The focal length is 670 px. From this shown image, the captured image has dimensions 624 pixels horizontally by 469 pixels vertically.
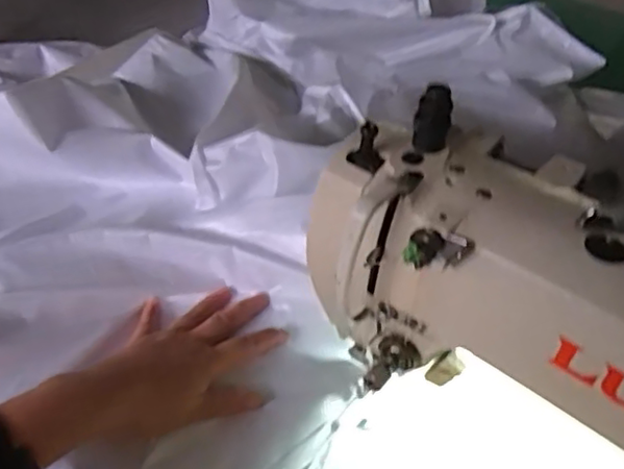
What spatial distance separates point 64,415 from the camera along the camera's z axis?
409 millimetres

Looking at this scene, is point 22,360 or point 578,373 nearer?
point 578,373

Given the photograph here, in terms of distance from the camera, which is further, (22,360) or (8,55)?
(8,55)

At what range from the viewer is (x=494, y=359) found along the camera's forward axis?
352 mm

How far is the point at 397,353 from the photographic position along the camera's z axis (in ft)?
1.274

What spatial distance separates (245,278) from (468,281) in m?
0.268

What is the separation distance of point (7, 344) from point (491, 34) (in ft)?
3.997

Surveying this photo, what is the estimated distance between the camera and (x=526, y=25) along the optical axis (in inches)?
56.16

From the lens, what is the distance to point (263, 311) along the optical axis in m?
0.565

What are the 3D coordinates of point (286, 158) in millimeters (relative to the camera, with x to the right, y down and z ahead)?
(-22, -64, 579)

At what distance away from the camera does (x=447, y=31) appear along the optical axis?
1443 mm

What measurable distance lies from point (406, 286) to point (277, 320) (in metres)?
0.212

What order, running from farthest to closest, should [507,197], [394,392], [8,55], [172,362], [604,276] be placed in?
[8,55], [394,392], [172,362], [507,197], [604,276]

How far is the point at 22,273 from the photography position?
1.727 feet

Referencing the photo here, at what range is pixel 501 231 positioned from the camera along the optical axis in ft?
1.095

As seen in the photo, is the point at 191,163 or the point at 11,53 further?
the point at 11,53

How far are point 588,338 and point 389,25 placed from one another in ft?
4.050

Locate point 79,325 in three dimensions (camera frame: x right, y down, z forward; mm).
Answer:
(-184, 72, 522)

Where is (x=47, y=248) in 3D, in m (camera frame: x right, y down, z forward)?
(-0.217, 0.012, 0.544)

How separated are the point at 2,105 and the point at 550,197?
19.76 inches

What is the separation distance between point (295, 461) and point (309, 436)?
0.074ft

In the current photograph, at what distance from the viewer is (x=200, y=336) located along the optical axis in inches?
20.11

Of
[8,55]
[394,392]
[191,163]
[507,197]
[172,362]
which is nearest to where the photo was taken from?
[507,197]
